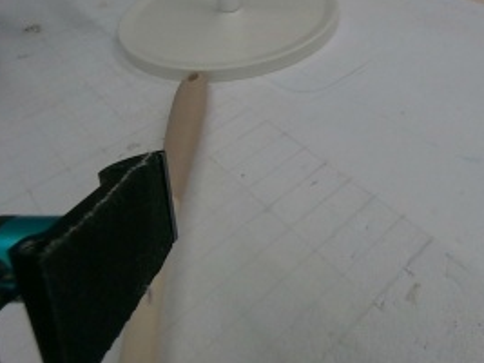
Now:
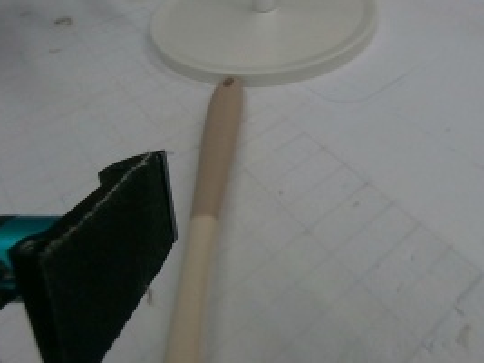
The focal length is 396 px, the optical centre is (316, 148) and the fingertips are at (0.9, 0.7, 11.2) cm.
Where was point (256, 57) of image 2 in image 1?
[220, 53]
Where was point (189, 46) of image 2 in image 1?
[155, 46]
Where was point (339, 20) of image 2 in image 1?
[301, 17]
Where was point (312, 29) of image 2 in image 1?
[275, 27]
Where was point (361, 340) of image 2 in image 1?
[316, 303]
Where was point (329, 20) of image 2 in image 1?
[291, 18]
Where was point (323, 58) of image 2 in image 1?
[285, 52]
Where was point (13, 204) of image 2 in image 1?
out of view
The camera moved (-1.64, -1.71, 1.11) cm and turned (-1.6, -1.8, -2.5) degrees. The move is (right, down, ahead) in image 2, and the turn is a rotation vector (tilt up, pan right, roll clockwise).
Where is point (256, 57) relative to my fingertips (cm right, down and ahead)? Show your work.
Match in image 1: (220, 53)
Lens distortion: small
With the camera's turn undone = (220, 53) rotated by (1.6, 1.8, 2.5) degrees = (237, 38)
Parallax in x = 237 − 256 = -19 px
Pixels from centre = 237 − 316 = -79 px
Depth = (focal length × move right − pixels from centre × move ahead) / parallax = (396 × (-1.64) − (-79) × 1.11) / (-19) = (-649.44 − (-87.69)) / (-19) = -561.75 / (-19) = 29.6 cm
Right of the camera = (x − centre x) × depth / focal length = (256 − 316) × 29.6 / 396 = -4.5 cm
Down from the camera = (y − centre y) × depth / focal length = (57 − 148) × 29.6 / 396 = -6.8 cm
Offset = (right, down, depth) − fingertips = (-4.5, -6.8, 29.6) − (0.9, 0.7, 11.2) = (-5.4, -7.5, 18.4) cm
Would closing now pinch that exact spot? no
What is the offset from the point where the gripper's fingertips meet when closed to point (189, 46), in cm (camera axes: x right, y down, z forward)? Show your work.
Match in image 1: (155, 46)
Lens distortion: small
With the camera's turn undone = (155, 46) rotated by (1.6, 1.8, 2.5) degrees = (173, 29)
Parallax in y = 29 − 46 = -17 px
Pixels from centre = 29 − 148 = -119 px
Depth = (focal length × move down − pixels from centre × move ahead) / parallax = (396 × (-1.71) − (-119) × 1.11) / (-17) = (-677.16 − (-132.09)) / (-17) = -545.07 / (-17) = 32.1 cm
Right of the camera = (x − centre x) × depth / focal length = (189 − 316) × 32.1 / 396 = -10.3 cm
Down from the camera = (y − centre y) × depth / focal length = (46 − 148) × 32.1 / 396 = -8.3 cm
Offset = (right, down, depth) − fingertips = (-10.3, -8.3, 32.1) − (0.9, 0.7, 11.2) = (-11.2, -9.0, 20.9) cm
Would closing now pinch that exact spot? no
